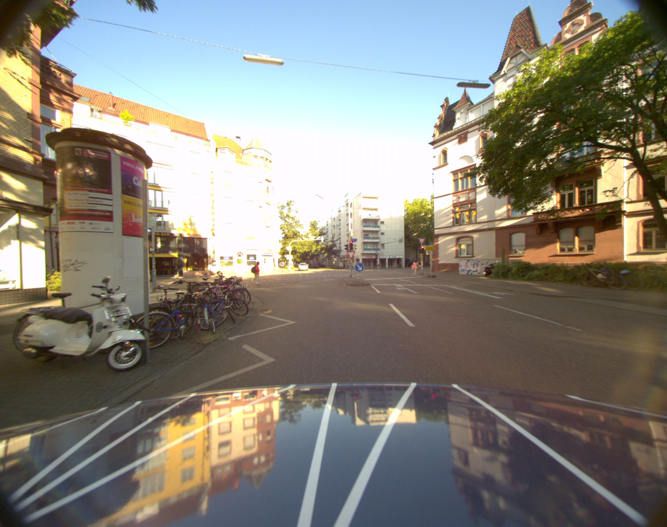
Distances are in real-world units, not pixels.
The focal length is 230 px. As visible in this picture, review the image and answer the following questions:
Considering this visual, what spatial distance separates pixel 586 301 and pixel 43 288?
68.0 feet

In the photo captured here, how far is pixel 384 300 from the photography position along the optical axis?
9.70m

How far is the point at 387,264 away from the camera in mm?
59021

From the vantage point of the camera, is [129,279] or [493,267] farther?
[493,267]

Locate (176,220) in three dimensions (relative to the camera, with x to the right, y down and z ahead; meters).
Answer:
(-19.27, -5.55, 28.47)

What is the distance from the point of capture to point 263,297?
11572 mm

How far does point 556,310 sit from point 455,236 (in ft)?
73.0

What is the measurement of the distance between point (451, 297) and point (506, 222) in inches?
753

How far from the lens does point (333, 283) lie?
17.3 metres

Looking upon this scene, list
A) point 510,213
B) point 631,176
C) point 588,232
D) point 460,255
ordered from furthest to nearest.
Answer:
point 460,255
point 510,213
point 588,232
point 631,176

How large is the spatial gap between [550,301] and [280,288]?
13.6m

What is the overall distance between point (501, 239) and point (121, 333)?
97.0ft

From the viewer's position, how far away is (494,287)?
14363 millimetres

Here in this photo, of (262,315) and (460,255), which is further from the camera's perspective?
(460,255)

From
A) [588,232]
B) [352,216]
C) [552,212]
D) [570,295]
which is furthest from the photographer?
[352,216]

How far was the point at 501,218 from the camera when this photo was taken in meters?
24.4

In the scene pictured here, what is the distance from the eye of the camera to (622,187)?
706 inches

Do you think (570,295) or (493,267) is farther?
(493,267)

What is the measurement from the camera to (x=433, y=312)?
7.54 metres

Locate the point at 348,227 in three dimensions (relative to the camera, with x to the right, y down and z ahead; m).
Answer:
(3.70, -10.73, 64.68)

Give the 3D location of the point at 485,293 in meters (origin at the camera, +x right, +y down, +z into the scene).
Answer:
(7.74, 1.42, 11.99)

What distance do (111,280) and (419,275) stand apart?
83.2 ft

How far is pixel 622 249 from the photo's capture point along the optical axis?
1793 centimetres
